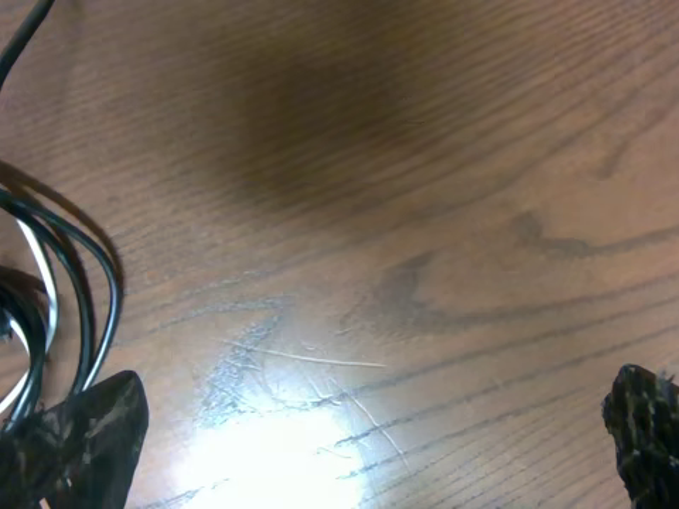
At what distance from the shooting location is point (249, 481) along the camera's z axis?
0.221 metres

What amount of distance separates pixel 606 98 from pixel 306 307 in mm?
187

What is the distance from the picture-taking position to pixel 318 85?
0.222 metres

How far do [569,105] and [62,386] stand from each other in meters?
0.280

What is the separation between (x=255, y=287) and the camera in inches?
8.71

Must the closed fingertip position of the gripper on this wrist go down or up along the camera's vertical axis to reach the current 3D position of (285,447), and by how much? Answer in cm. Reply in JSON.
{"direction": "down", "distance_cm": 5.8}

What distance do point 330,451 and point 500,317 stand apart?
0.348ft

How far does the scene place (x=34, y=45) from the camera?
218 millimetres

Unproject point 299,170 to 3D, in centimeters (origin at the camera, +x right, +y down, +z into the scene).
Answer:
(-1.9, -4.0, 22.2)

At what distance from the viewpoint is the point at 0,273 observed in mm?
217

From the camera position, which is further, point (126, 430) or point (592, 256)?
point (592, 256)

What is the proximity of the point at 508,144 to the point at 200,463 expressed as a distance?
215mm

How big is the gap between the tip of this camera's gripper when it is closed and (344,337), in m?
0.128

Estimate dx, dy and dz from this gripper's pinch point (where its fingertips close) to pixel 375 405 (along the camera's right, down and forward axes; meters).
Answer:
(0.012, 0.039, 0.128)

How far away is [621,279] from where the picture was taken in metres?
0.227

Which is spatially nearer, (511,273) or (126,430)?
(126,430)

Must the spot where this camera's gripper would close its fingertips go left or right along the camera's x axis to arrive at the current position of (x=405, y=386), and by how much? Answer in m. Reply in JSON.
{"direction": "right", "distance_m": 0.026}

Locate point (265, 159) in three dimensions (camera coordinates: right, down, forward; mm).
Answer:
(-35, -45, 221)

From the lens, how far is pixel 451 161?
0.735 feet

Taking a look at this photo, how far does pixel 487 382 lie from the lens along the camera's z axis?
0.225m

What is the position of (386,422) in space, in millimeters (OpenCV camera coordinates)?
(24, 82, 223)

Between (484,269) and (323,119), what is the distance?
0.108 meters

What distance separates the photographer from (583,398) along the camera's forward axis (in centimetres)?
22.6

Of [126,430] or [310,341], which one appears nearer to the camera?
[126,430]

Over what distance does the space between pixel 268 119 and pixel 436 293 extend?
117 millimetres
